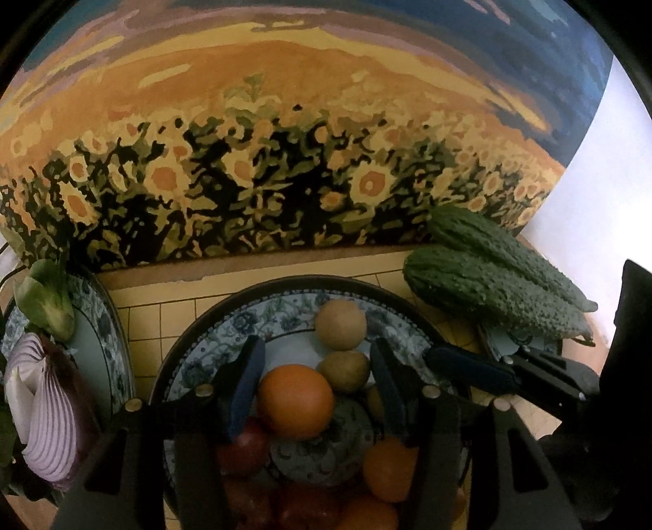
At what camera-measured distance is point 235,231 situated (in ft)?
0.469

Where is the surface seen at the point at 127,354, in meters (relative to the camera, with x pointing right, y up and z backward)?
(-0.099, -0.041, -0.099)

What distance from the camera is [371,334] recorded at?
0.139 meters

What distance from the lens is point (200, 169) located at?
102 mm

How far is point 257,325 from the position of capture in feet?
0.421

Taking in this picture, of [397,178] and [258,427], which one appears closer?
[258,427]

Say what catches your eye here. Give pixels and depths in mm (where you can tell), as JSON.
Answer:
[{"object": "blue-patterned plate", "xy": [245, 310], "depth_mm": 126}, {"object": "halved red onion", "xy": [49, 412]}, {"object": "sunflower painting", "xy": [285, 163], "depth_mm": 113}]

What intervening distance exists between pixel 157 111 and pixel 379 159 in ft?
0.365

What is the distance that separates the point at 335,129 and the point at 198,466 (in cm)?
13.5

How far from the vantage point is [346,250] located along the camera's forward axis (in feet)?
0.584

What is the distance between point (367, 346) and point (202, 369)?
0.299ft

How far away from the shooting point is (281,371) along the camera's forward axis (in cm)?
9.6

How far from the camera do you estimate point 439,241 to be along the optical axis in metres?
0.157

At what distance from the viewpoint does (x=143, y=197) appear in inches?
4.08

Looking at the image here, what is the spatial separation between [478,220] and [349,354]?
0.126 m

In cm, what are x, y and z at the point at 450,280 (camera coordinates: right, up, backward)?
(6.9, -0.2, -11.6)

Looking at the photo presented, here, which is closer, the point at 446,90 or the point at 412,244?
the point at 446,90
